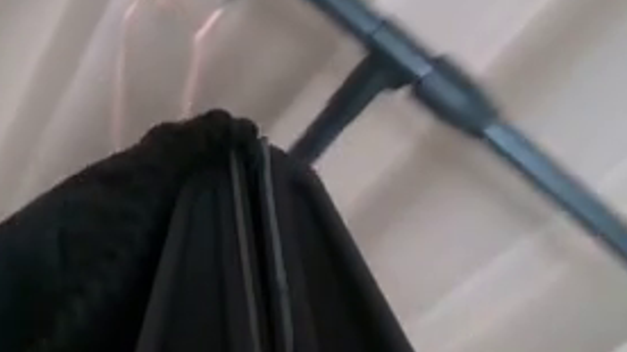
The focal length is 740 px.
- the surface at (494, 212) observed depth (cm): 73.2
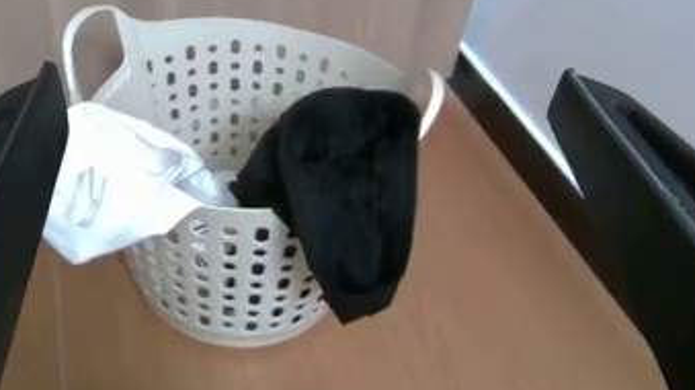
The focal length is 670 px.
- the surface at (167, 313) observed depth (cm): 90.9
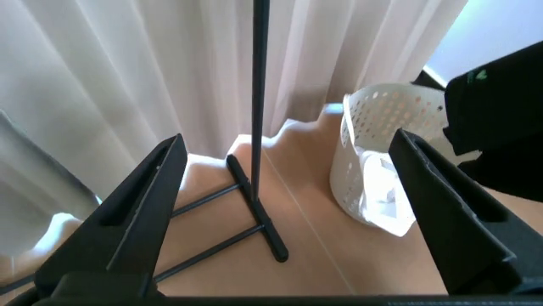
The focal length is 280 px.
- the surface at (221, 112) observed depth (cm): 83.7
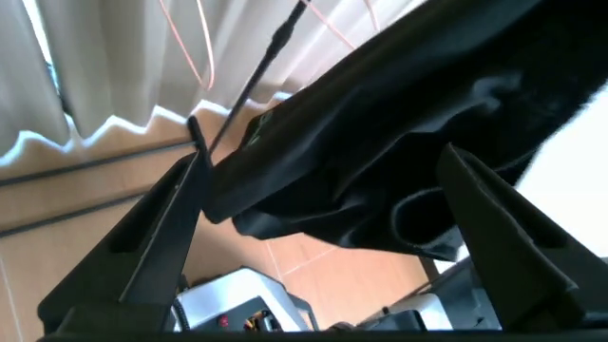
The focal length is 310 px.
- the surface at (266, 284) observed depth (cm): 107.7
